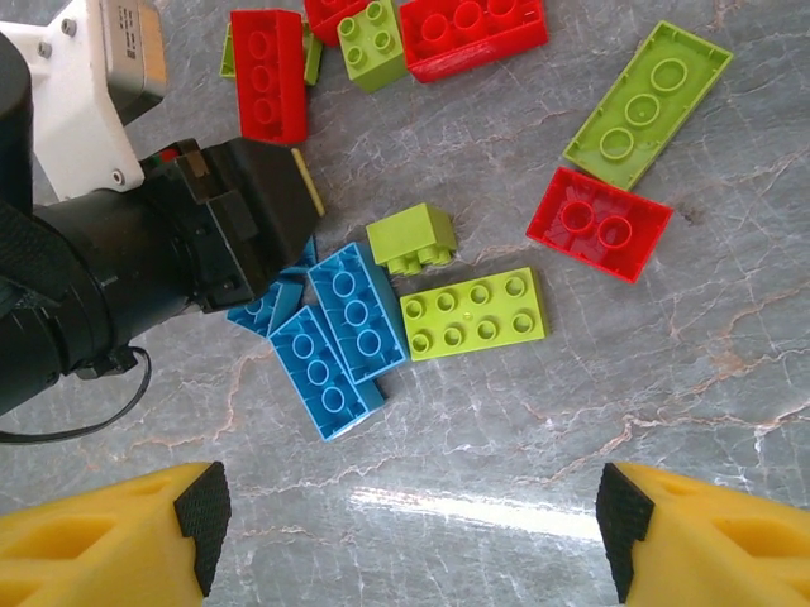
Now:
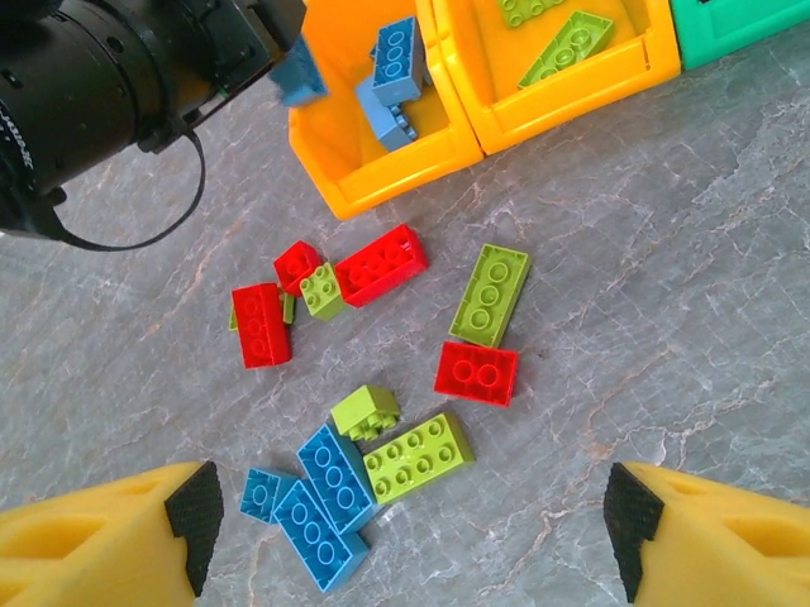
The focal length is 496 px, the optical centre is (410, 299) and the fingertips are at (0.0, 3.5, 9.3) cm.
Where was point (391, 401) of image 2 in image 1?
[449, 230]
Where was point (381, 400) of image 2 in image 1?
[440, 228]
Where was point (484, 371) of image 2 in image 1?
[608, 224]
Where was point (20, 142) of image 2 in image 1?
out of view
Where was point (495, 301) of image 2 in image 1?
[649, 121]
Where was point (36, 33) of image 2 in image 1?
out of view
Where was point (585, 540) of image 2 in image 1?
[673, 460]
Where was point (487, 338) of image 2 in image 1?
[622, 175]
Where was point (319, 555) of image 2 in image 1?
[324, 400]
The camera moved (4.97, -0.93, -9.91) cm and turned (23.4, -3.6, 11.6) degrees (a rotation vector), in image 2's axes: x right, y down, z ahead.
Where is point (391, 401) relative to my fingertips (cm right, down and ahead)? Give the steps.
Match in image 1: (449, 230)
Lens distortion: small
Corrected for the turn = (449, 230) rotated by (-23.4, 3.6, -11.6) degrees = (488, 425)
Shift in x = 488 - 391 = 97 px
Pixels from centre = 488 - 410 = 78 px
Depth = (focal length * move right - pixels from centre * move ahead) / shift = (496 * 4.97 - 78 * (-9.91)) / 97 = (2465.12 - (-772.98)) / 97 = 3238.1 / 97 = 33.4 cm
Right of the camera = (x - centre x) * depth / focal length = (391 - 410) * 33.4 / 496 = -1.3 cm
Down from the camera = (y - centre y) * depth / focal length = (401 - 299) * 33.4 / 496 = 6.9 cm
From the fingertips = (right, down, depth) - fingertips = (-1.3, 6.9, 33.4) - (0.0, 3.5, 9.3) = (-1.3, 3.4, 24.1) cm
Between the fingers? no
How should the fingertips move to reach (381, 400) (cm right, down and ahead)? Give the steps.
Match in image 1: (440, 228)
Lens distortion: small
Corrected for the turn = (440, 228) rotated by (-23.4, 3.6, -11.6) degrees = (478, 425)
Shift in x = 478 - 381 = 97 px
Pixels from centre = 478 - 410 = 68 px
Depth = (focal length * move right - pixels from centre * move ahead) / shift = (496 * 4.97 - 68 * (-9.91)) / 97 = (2465.12 - (-673.88)) / 97 = 3139 / 97 = 32.4 cm
Right of the camera = (x - centre x) * depth / focal length = (381 - 410) * 32.4 / 496 = -1.9 cm
Down from the camera = (y - centre y) * depth / focal length = (400 - 299) * 32.4 / 496 = 6.6 cm
From the fingertips = (right, down, depth) - fingertips = (-1.9, 6.6, 32.4) - (0.0, 3.5, 9.3) = (-1.9, 3.1, 23.1) cm
Between the fingers? no
